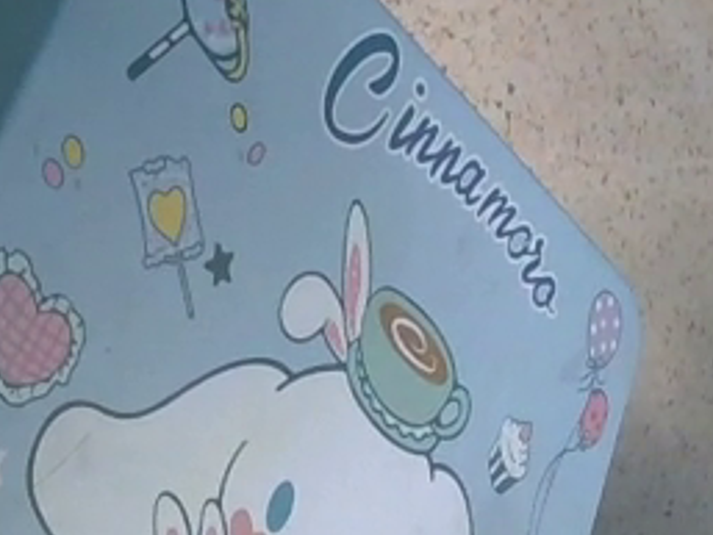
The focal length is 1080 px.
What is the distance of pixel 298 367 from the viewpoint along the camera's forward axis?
170 mm

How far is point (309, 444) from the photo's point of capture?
0.570 feet

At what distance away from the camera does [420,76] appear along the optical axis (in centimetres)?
19.2

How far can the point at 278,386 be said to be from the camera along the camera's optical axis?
6.58 inches

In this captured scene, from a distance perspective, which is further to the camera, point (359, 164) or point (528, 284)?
point (528, 284)

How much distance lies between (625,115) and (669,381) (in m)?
0.114

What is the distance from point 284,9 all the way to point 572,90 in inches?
9.78

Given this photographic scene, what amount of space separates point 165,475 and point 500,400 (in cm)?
8.7

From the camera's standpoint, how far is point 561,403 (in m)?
0.236

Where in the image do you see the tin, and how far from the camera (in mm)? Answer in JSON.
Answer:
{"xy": [190, 411], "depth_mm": 153}

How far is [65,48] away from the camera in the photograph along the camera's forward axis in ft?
0.438

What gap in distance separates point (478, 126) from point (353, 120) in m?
0.037

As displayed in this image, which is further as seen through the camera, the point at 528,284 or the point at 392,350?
the point at 528,284

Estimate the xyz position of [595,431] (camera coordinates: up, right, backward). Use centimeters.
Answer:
(-3.6, 5.1, -24.8)

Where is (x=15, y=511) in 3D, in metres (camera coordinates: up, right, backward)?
(-0.030, -0.042, -0.129)

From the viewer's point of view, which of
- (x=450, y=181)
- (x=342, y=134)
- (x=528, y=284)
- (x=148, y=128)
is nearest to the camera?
(x=148, y=128)

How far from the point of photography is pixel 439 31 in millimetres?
332

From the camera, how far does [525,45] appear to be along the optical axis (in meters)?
0.372
